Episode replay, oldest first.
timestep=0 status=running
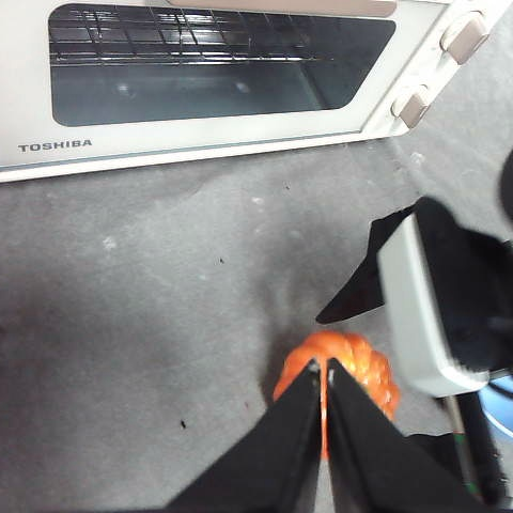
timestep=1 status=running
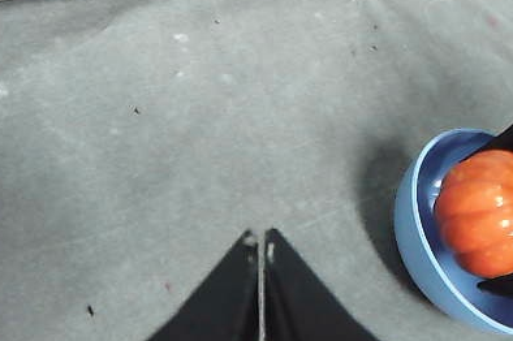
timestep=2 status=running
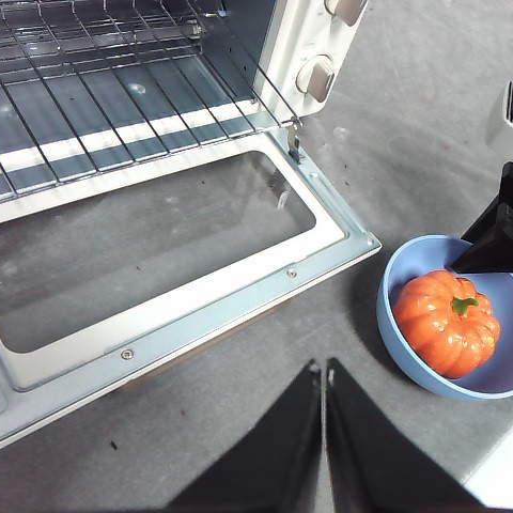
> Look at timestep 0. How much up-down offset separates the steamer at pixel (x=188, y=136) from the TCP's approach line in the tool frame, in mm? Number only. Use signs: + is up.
+29
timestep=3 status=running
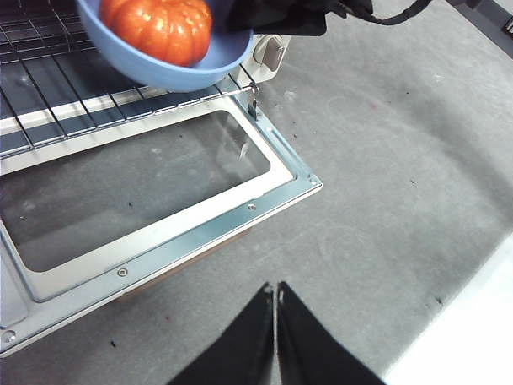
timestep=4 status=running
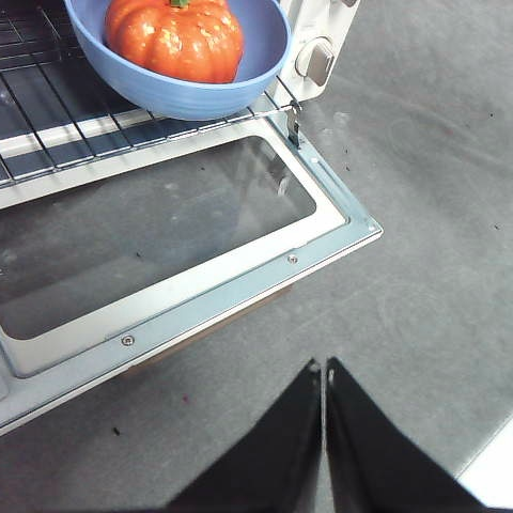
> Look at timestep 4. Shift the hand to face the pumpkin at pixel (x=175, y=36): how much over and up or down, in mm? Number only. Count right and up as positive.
-91, +93
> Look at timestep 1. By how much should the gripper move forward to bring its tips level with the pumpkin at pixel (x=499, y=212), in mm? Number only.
199
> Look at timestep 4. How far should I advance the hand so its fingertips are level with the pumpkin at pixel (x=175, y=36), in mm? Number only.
217
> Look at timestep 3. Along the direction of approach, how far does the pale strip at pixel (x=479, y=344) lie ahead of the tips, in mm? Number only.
220
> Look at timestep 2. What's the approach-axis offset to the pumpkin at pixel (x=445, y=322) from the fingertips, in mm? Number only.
210
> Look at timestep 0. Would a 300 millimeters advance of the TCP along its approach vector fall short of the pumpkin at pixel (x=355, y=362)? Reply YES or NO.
NO
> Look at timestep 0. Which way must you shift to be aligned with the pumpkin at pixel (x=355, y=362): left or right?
right
